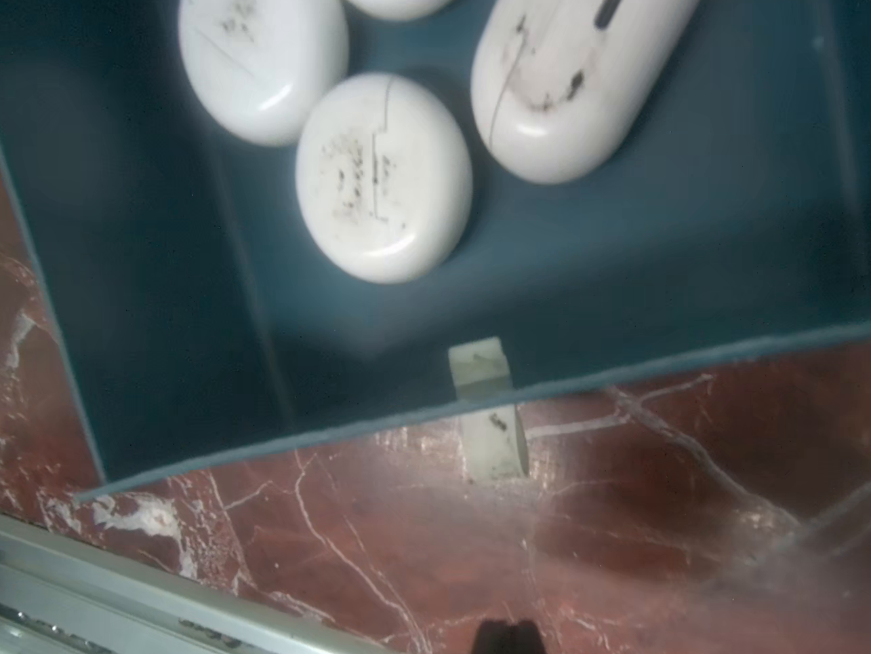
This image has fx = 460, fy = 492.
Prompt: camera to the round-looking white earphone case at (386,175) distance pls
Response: It's about 12.0cm away.

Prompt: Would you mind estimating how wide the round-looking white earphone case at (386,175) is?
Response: 5.0cm, roughly.

